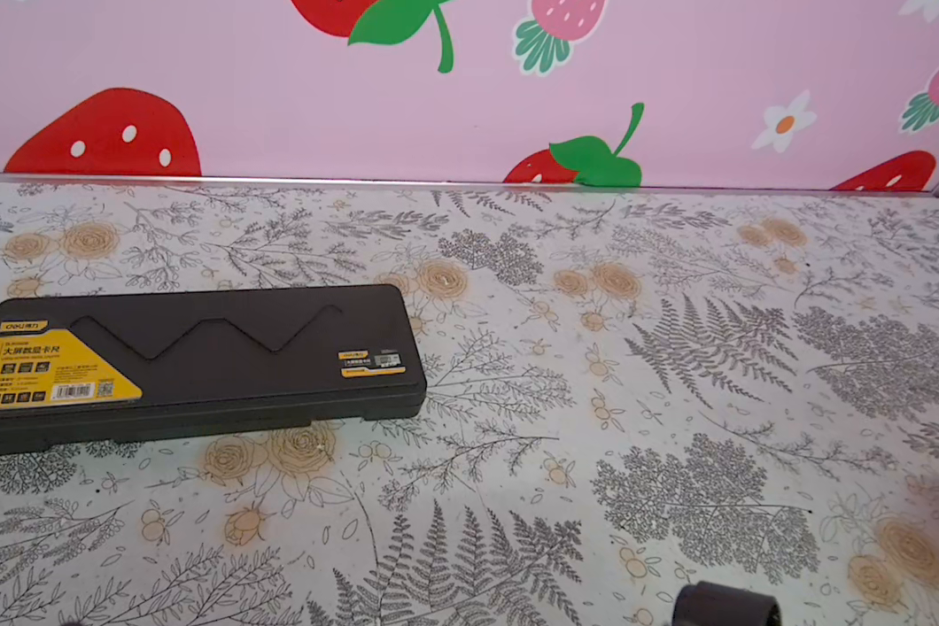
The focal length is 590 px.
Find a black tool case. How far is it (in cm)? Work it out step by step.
Position in the image: (154, 364)
Edges: (184, 292), (197, 435)
Size in the image = sqrt((197 - 184)**2 + (435 - 292)**2) = 144 px
True size ~ 8.8 cm
Depth = focal length * true size / size in the image = 590 * 8.8 / 144 = 36.1 cm
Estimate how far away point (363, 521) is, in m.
0.321
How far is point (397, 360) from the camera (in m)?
0.362
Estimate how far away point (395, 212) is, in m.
0.505
